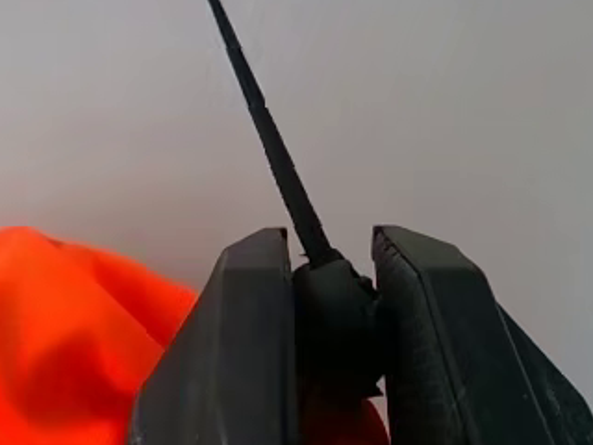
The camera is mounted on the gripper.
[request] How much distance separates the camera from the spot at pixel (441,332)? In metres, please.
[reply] Around 0.071 meters
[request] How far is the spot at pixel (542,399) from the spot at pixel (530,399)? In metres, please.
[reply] Around 0.002 meters
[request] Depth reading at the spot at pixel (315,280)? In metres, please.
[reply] Around 0.088 meters
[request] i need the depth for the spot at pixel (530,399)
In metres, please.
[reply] Around 0.067 meters
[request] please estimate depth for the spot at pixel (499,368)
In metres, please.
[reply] Around 0.069 meters
